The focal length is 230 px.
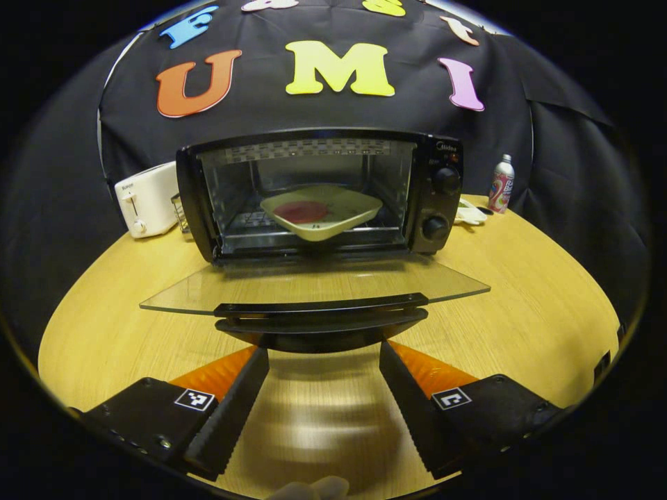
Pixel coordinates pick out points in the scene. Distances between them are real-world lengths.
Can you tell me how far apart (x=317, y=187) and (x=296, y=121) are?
1.122ft

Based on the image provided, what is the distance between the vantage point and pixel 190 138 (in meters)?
0.481

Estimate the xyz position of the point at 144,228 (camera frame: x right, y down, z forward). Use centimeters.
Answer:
(-39.2, -5.4, 33.4)

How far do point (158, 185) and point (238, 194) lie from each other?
212 millimetres

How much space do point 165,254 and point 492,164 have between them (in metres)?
1.049

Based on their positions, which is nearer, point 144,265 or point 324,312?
point 324,312

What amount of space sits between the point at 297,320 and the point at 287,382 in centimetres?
9.4

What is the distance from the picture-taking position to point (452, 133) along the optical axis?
0.577m

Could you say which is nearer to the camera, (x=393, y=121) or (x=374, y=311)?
(x=374, y=311)

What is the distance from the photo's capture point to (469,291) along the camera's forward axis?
0.240 meters

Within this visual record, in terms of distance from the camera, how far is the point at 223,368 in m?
0.098

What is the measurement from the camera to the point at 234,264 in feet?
0.867

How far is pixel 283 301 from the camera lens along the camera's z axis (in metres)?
0.238

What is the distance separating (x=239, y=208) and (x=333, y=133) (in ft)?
0.677

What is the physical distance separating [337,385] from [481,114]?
0.966 metres

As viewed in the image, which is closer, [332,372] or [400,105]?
[332,372]

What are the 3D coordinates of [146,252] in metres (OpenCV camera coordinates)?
(-0.363, 0.002, 0.320)

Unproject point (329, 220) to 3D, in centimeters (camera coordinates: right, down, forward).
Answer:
(-0.5, -4.1, 26.6)

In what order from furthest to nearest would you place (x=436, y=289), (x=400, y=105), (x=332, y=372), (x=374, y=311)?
(x=400, y=105) → (x=436, y=289) → (x=332, y=372) → (x=374, y=311)

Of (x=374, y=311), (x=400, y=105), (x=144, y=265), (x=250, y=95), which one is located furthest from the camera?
(x=400, y=105)

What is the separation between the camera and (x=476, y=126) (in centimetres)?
55.6

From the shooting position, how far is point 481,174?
659 mm

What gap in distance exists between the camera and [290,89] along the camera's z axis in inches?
18.51
